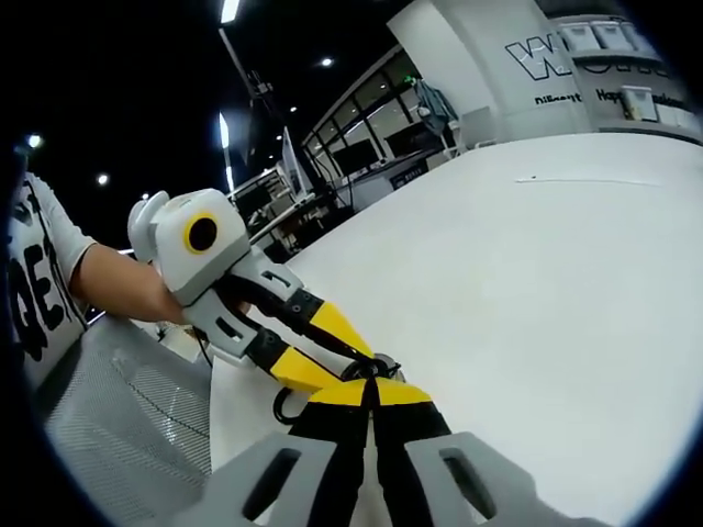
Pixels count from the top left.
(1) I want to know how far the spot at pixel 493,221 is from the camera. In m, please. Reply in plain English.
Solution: The depth is 0.261 metres.
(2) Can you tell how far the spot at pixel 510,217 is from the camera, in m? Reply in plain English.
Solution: It's roughly 0.246 metres from the lens.
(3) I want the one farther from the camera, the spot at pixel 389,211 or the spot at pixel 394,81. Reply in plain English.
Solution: I think the spot at pixel 394,81.
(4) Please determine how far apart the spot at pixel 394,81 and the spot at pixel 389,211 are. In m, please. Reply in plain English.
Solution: Estimated: 3.461 metres.
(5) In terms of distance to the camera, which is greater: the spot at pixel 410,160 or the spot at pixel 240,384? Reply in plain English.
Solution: The spot at pixel 410,160 is the more distant one.
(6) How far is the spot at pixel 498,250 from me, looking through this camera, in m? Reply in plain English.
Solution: The spot at pixel 498,250 sits about 0.207 metres away.
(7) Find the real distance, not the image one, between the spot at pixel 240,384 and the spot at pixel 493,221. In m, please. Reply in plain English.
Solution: The distance is about 0.367 metres.
